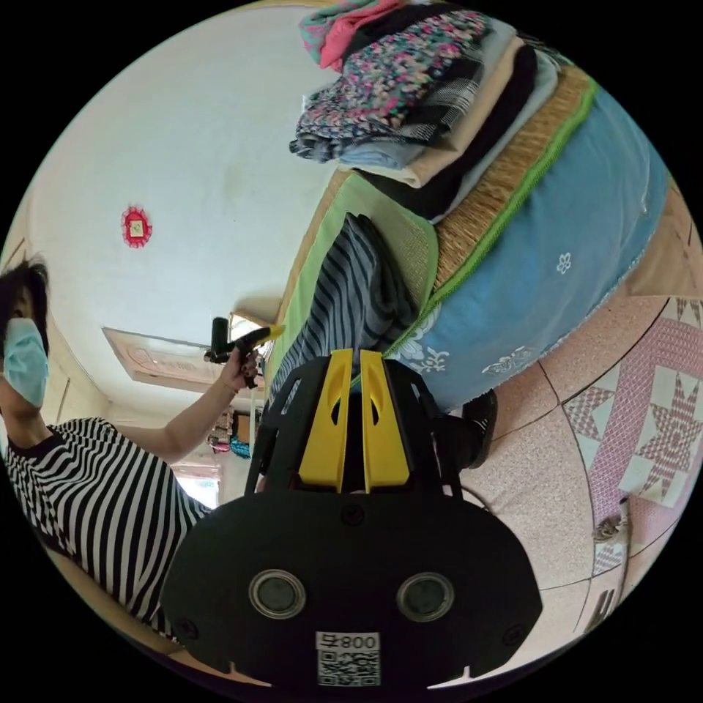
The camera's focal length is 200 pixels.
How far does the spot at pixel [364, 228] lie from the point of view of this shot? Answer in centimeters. 38.2 centimeters
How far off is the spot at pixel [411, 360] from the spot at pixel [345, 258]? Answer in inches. 11.1 inches
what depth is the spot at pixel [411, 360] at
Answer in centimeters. 31.7 centimeters
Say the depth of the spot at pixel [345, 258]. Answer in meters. 0.435 meters
